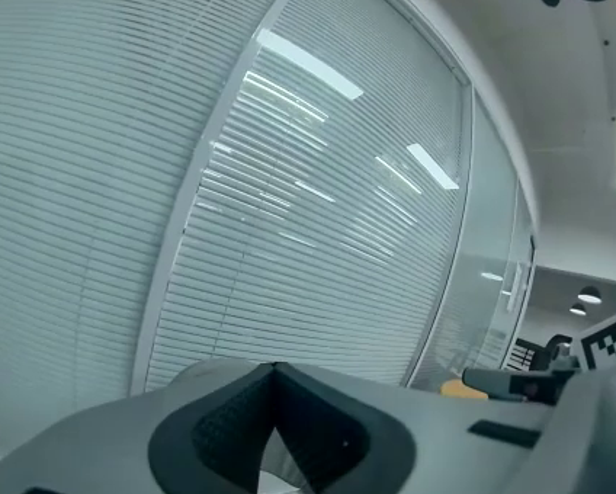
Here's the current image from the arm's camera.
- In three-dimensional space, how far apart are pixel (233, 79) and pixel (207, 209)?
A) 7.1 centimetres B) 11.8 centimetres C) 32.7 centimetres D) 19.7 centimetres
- C
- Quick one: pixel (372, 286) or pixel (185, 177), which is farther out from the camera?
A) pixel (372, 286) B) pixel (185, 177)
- A
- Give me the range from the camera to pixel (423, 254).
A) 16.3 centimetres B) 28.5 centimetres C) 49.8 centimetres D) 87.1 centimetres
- D
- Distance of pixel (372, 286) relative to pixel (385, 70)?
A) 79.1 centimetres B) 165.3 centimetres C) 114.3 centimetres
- A
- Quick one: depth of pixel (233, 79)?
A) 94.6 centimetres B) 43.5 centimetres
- B
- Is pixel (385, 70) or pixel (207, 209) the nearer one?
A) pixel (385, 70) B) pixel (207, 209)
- B
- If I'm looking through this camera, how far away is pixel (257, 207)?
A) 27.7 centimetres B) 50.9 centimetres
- B
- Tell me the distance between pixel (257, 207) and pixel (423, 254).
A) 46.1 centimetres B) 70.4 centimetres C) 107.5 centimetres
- B
